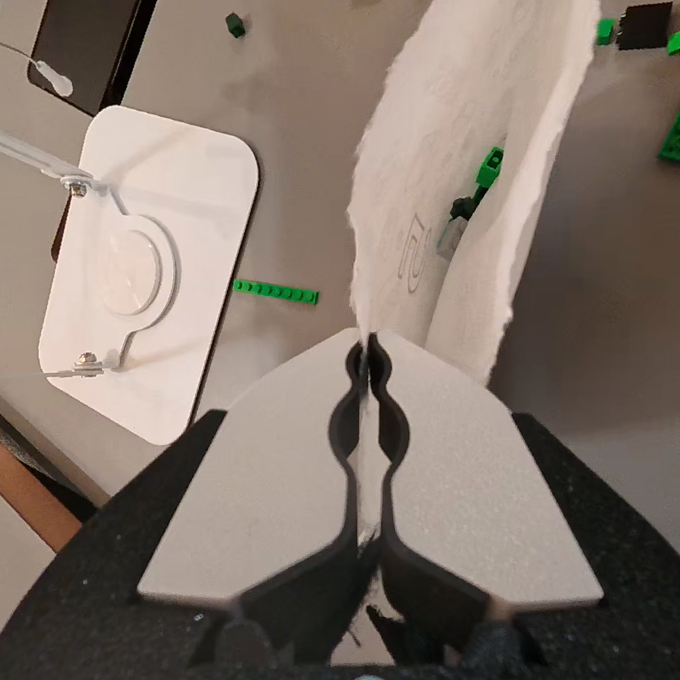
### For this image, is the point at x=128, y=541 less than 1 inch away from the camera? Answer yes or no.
No

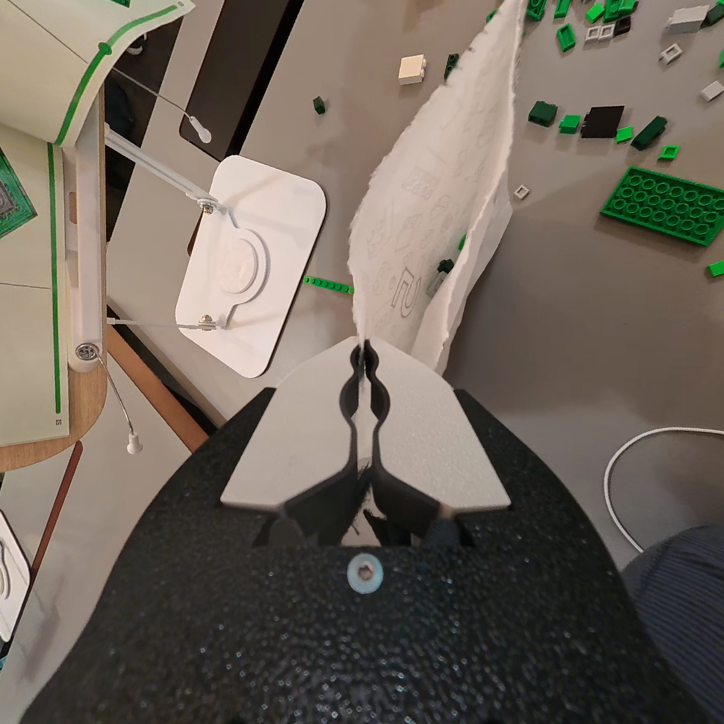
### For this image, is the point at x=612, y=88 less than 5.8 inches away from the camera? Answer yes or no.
No

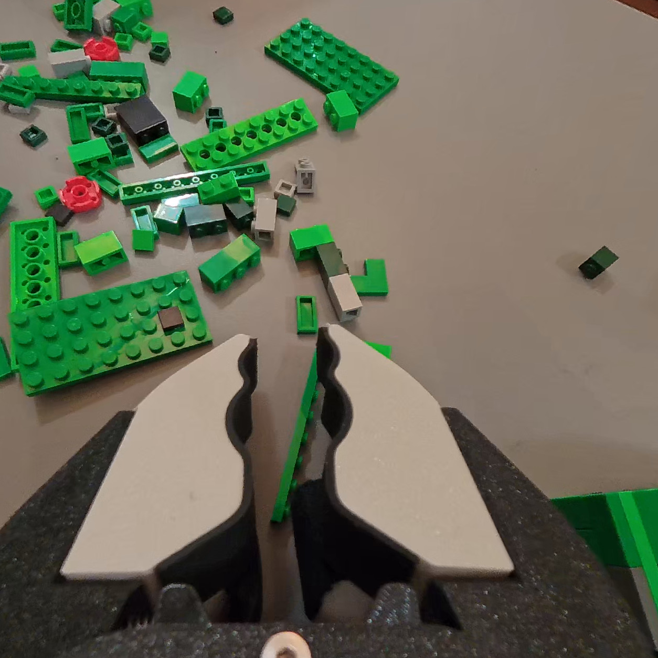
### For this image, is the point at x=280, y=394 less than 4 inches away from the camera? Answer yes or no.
No

